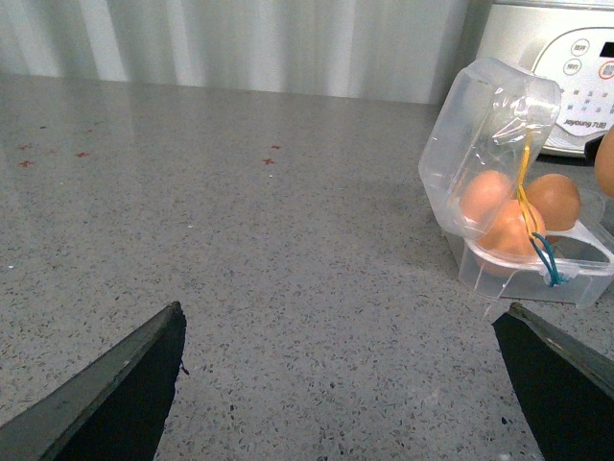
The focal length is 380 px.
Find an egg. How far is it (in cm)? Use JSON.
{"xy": [553, 194], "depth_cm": 27.4}
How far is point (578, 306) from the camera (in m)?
0.254
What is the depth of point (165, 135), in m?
0.494
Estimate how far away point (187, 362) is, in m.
0.203
